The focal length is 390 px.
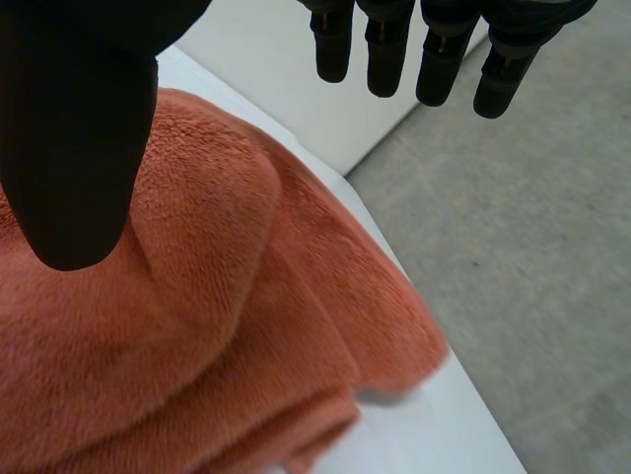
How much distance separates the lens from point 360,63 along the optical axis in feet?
2.331

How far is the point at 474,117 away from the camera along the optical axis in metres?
0.696

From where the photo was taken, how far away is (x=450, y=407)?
0.405 meters

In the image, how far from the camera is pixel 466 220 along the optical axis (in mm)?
627

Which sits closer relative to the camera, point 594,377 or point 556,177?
point 594,377

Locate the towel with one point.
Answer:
[198, 327]

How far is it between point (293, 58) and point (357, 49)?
0.393 ft

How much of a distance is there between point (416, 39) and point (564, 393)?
613 mm

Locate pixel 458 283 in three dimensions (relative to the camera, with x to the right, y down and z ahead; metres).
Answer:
(0.225, 0.077, 0.595)

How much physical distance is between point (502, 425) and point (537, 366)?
8.5 centimetres

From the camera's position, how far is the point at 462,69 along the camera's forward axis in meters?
0.756

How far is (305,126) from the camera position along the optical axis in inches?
29.71

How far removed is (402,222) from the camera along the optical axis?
0.718m

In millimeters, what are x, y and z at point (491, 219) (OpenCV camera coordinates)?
(277, -22, 598)

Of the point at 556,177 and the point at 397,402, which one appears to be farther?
the point at 556,177

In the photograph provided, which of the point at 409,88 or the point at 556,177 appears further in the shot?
the point at 409,88

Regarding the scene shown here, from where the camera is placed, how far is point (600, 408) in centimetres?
42.3

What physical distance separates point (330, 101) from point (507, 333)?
1.636 ft
